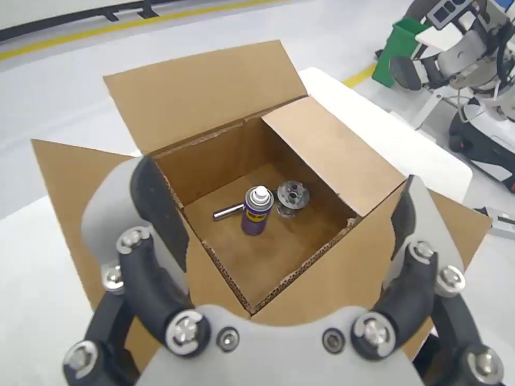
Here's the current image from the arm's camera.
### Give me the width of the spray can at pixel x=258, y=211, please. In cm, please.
Approximately 4.2 cm.

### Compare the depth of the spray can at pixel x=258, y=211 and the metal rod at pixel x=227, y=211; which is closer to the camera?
The spray can, by the look of it.

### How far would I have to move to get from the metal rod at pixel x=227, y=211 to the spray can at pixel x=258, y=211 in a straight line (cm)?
I get 10.6 cm.

